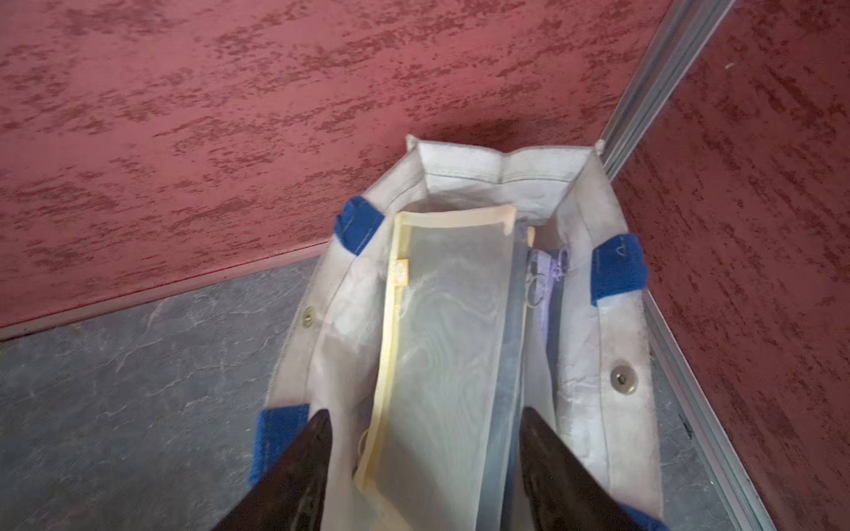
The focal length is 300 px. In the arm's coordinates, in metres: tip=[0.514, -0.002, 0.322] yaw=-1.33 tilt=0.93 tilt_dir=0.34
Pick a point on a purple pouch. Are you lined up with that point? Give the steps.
Purple pouch: pixel (547, 275)
Spot straight below the gripper: (444, 424)
Offset right in the image ≈ 0.081 m
Offset up in the image ≈ 0.094 m
Image right, in the arm's axes = (cos(yaw), sin(yaw)) = (cos(-1.33), sin(-1.33)) = (0.238, -0.971)
Image up, in the arm's axes = (-sin(yaw), cos(yaw)) = (0.971, 0.238)
Move = offset right * image right + offset up * image up = 0.081 * (0.238, -0.971) + 0.094 * (0.971, 0.238) = (0.111, -0.056) m
Target = tip + move = (0.514, -0.002) + (0.111, -0.056) = (0.625, -0.058) m
Distance to move = sqrt(0.111^2 + (-0.056)^2) = 0.124 m
Lined up (within 0.02 m)? 0.124 >= 0.02, so no
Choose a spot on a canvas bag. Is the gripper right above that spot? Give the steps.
Canvas bag: pixel (459, 160)
Spot straight below the gripper: (444, 424)
Offset right in the image ≈ 0.020 m
Offset up in the image ≈ 0.176 m
Image right, in the arm's axes = (cos(yaw), sin(yaw)) = (cos(-1.33), sin(-1.33)) = (0.238, -0.971)
Image up, in the arm's axes = (-sin(yaw), cos(yaw)) = (0.971, 0.238)
Move = offset right * image right + offset up * image up = 0.020 * (0.238, -0.971) + 0.176 * (0.971, 0.238) = (0.176, 0.022) m
Target = tip + move = (0.514, -0.002) + (0.176, 0.022) = (0.690, 0.020) m
Distance to move = sqrt(0.176^2 + 0.022^2) = 0.177 m
Lined up (within 0.02 m)? 0.177 >= 0.02, so no
